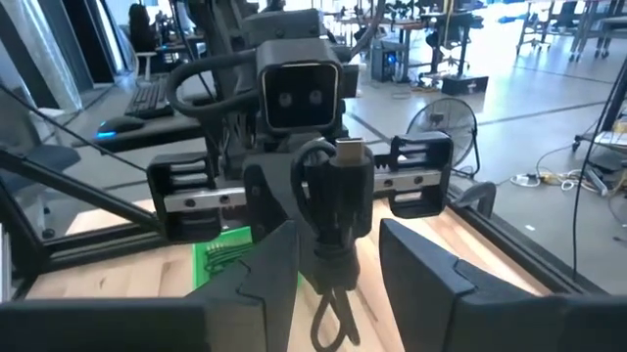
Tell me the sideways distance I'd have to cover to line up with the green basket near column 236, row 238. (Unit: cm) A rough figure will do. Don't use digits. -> thirteen centimetres left
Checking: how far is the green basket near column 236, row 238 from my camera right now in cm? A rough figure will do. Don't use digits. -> forty-nine centimetres
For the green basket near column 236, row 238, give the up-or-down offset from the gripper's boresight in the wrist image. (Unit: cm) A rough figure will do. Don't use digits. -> twenty-one centimetres down
